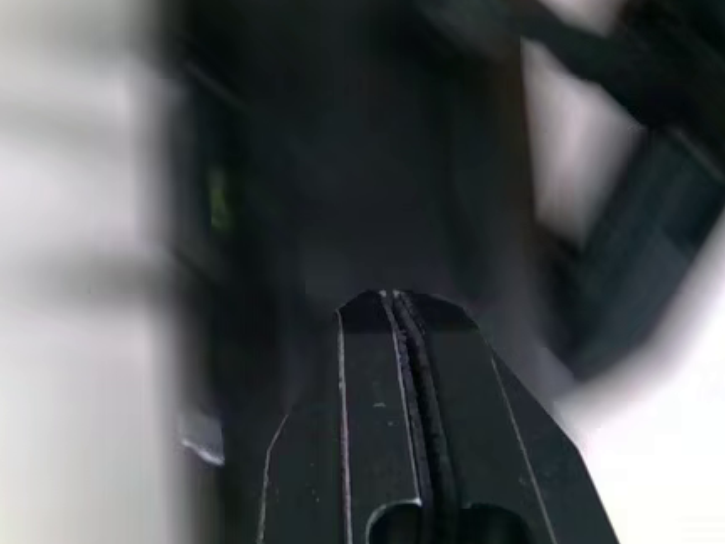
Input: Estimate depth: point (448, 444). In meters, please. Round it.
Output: 0.06m.
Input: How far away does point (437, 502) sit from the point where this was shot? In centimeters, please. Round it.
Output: 6cm.
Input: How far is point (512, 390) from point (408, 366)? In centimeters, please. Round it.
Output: 1cm.
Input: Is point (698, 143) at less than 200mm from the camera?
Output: Yes.
